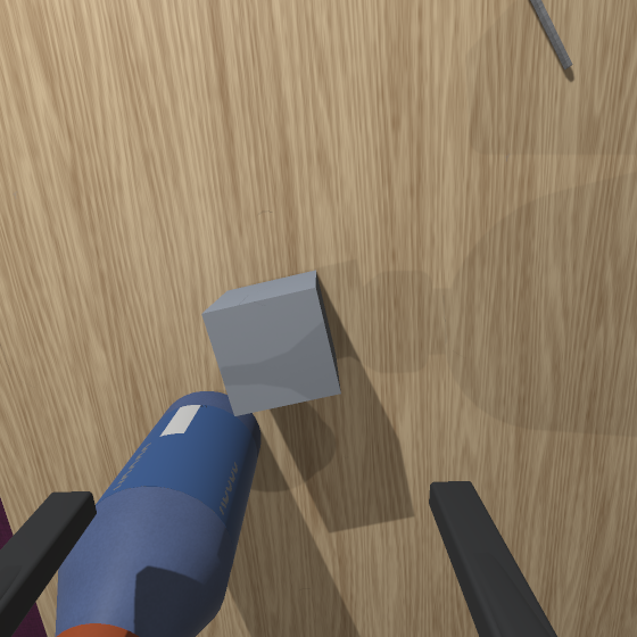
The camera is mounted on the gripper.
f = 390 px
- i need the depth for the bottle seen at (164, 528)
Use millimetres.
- 120 millimetres.
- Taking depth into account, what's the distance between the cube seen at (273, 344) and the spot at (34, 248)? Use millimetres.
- 128 millimetres.
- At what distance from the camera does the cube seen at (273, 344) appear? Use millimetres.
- 151 millimetres.
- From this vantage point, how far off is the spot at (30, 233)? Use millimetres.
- 182 millimetres.
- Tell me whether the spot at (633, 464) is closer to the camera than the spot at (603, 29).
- No.
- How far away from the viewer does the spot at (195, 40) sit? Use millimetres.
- 162 millimetres.
